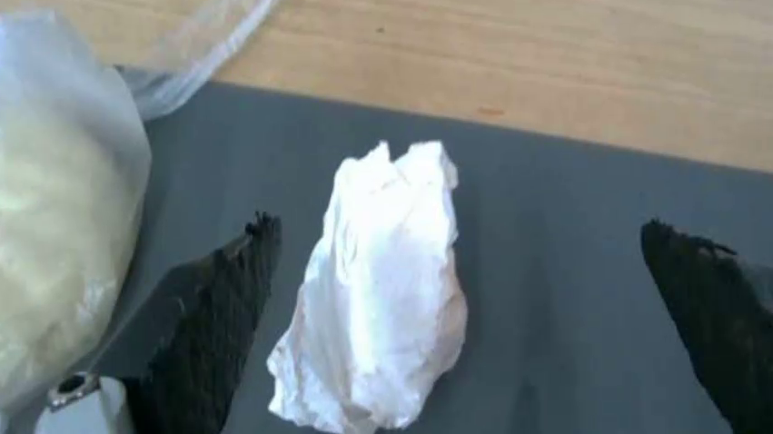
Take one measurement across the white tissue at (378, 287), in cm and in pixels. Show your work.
Real size ≈ 5.2 cm
Edge pixels: (308, 261), (466, 319)
Size in the image = sqrt((466 - 308)^2 + (319 - 261)^2) = 168 px
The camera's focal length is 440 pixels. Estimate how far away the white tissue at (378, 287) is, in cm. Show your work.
Distance = focal length * real size / size in the image = 440 * 5.2 / 168 = 13.6 cm
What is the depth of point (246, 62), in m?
0.212
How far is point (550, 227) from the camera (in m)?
0.191
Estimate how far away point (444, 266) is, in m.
0.134
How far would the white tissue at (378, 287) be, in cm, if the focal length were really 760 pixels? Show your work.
Distance = focal length * real size / size in the image = 760 * 5.2 / 168 = 23.5 cm
